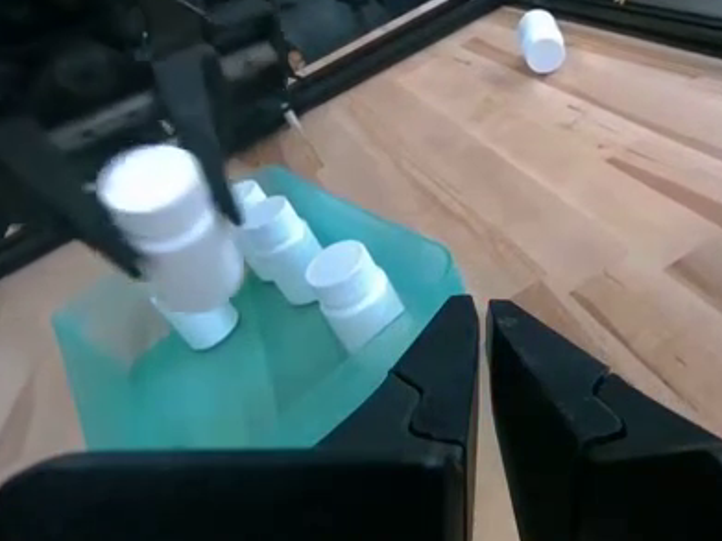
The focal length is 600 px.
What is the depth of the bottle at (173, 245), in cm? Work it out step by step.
Actual size: about 3.4 cm
Edges: (140, 263), (222, 221)
Apparent size = sqrt((222 - 140)^2 + (263 - 221)^2) = 92 px
Depth = focal length * actual size / apparent size = 600 * 3.4 / 92 = 22.2 cm
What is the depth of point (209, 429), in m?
0.351
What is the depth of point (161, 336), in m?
0.449
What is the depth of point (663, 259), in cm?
32.4
